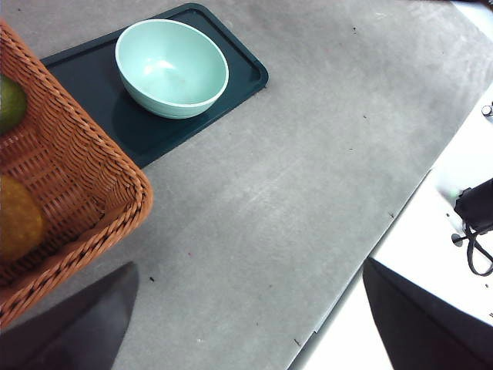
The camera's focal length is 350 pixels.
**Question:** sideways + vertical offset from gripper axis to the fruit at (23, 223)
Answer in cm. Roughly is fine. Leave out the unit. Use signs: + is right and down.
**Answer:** [-18, 5]

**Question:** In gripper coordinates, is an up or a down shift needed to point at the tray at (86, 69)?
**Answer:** up

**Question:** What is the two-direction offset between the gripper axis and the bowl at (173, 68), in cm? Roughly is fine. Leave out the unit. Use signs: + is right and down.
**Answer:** [-10, -5]

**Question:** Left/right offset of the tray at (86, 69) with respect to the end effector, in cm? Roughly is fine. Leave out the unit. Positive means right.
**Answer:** -19

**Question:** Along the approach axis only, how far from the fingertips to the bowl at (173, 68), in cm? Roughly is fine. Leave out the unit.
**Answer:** 36

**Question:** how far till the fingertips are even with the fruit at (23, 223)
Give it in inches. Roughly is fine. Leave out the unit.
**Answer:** 6

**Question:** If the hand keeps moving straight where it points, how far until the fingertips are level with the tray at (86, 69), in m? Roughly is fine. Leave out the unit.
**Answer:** 0.32

